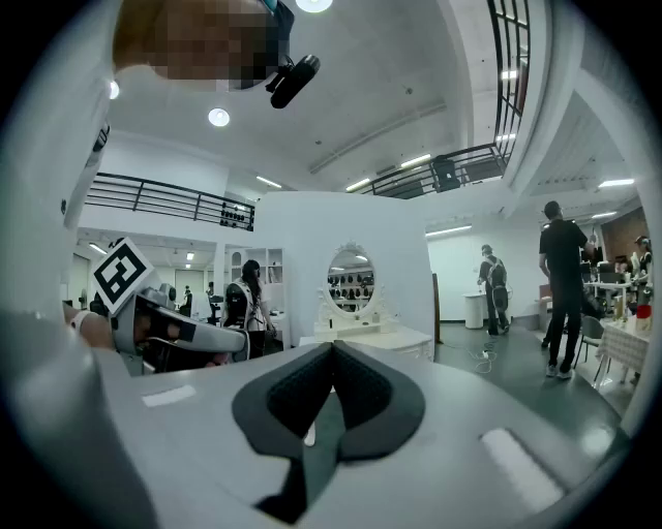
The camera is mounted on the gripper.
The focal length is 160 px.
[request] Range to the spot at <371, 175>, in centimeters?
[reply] 552.1 cm
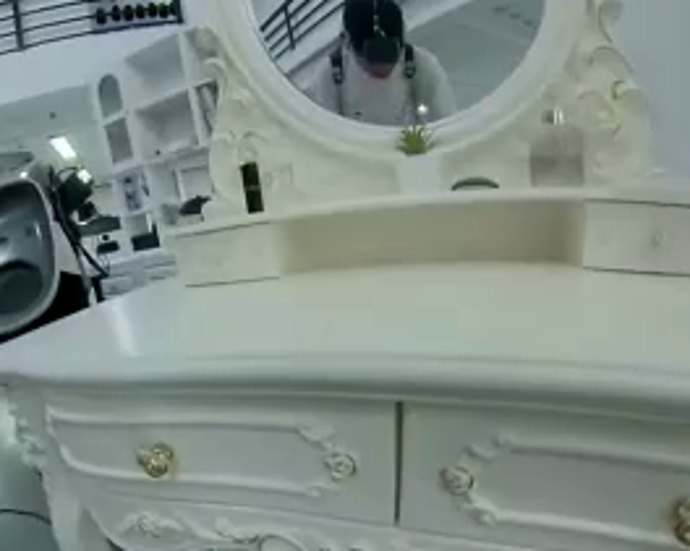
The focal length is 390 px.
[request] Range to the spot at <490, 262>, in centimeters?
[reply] 53.1 cm
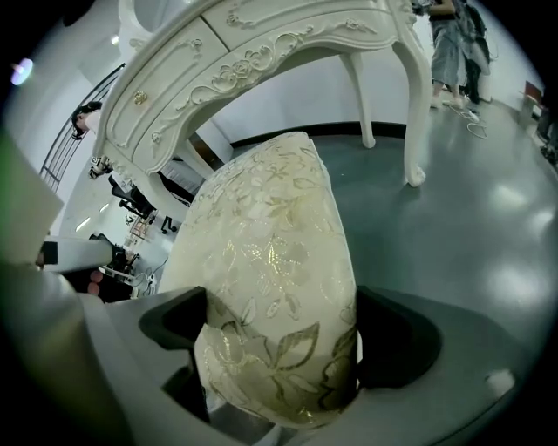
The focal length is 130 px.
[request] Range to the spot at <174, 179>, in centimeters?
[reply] 158.4 cm
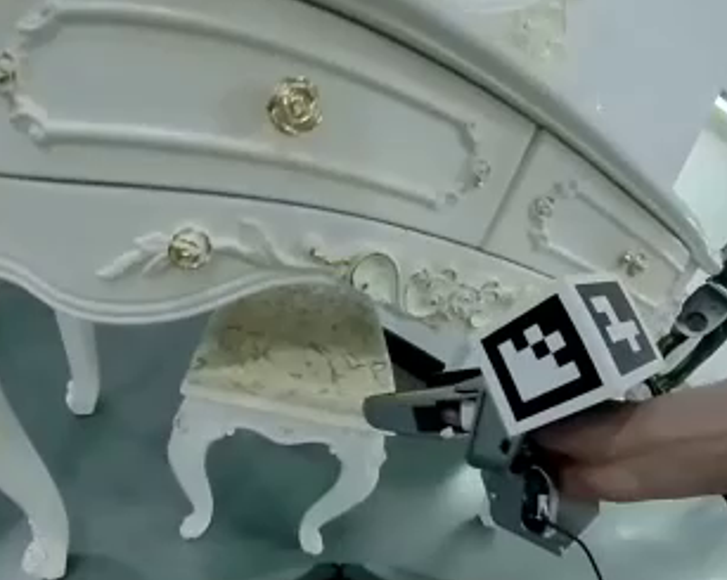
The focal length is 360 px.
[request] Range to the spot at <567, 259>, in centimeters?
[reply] 37.3 cm
